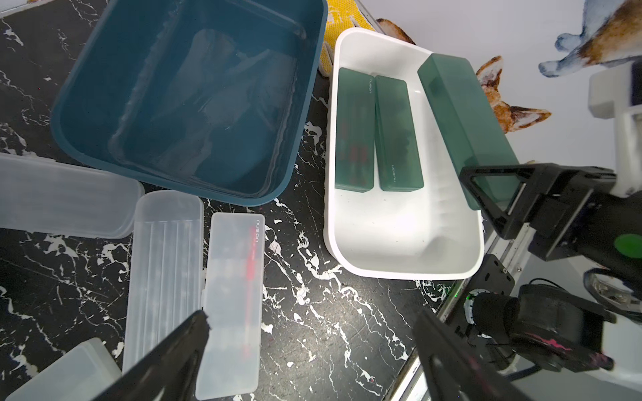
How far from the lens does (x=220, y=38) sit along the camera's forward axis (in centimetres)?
35.9

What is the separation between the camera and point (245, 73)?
35.8 centimetres

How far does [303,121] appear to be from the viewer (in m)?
0.291

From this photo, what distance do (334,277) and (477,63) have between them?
0.470 meters

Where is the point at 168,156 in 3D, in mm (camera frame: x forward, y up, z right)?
(302, 49, -195)

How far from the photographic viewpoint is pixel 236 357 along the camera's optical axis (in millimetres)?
267

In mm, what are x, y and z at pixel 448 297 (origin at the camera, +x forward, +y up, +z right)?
(385, -164, 233)

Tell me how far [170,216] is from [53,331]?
15.7 cm

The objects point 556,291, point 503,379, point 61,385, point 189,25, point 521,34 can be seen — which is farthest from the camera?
point 521,34

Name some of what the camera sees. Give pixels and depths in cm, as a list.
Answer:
- white box (399, 243): 37.0 cm
- dark blue box (104, 52): 25.7 cm

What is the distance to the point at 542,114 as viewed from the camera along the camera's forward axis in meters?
0.414

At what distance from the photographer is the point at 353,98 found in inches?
14.18

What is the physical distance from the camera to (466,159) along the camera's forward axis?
0.245m

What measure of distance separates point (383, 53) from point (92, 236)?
470 millimetres

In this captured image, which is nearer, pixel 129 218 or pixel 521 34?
pixel 129 218

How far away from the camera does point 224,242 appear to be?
0.283 meters

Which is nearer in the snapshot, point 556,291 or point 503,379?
point 503,379

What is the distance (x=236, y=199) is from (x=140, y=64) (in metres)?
0.235
